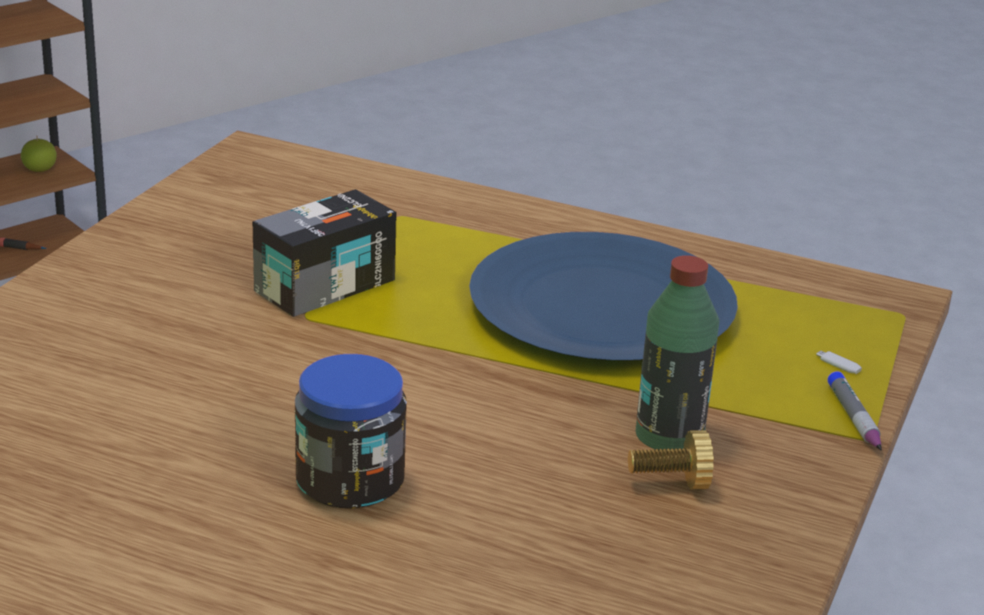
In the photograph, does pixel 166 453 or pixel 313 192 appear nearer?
pixel 166 453

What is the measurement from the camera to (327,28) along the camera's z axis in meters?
4.327

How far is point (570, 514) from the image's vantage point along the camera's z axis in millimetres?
1336

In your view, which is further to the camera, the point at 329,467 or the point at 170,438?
the point at 170,438

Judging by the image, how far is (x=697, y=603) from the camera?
124.6 centimetres

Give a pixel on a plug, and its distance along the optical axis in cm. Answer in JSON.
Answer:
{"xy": [839, 362], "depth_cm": 155.3}

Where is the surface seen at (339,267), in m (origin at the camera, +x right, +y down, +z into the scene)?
(-0.146, -0.038, 1.604)

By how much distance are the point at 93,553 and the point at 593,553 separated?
37.9 cm

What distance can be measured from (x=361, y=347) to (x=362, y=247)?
11.5cm

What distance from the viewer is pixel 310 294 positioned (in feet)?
5.223

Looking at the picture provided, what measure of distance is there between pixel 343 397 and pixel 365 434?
0.109 ft

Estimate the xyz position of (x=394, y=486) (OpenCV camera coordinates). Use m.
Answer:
(-0.077, 0.142, 1.336)

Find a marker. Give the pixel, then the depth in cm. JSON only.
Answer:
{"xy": [855, 409], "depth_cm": 146.6}

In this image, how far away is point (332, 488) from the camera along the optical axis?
131.4 cm

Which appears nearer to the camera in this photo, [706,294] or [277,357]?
[706,294]

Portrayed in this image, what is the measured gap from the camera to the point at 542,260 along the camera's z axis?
1.694m

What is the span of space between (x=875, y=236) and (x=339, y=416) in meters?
2.684

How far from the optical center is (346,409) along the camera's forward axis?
4.202 ft

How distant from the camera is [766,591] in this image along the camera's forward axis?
1.262m
